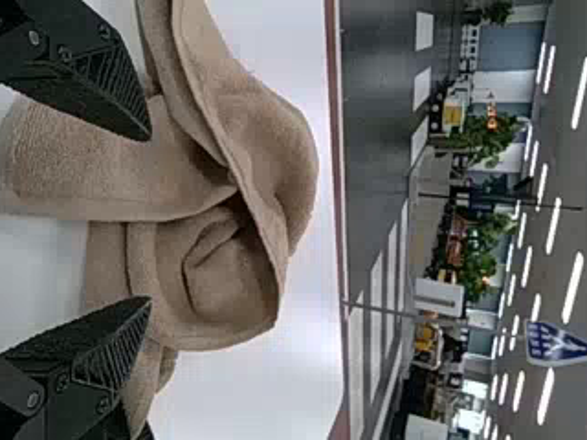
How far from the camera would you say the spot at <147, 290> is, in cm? Approximately 27 centimetres.
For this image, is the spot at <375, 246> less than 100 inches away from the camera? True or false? False.
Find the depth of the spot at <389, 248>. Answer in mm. Approximately 5611 millimetres.
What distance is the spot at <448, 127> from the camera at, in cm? Approximately 823 centimetres.
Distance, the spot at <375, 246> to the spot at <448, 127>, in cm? Approximately 469 centimetres.
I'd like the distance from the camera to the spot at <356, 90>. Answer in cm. Approximately 352 centimetres.
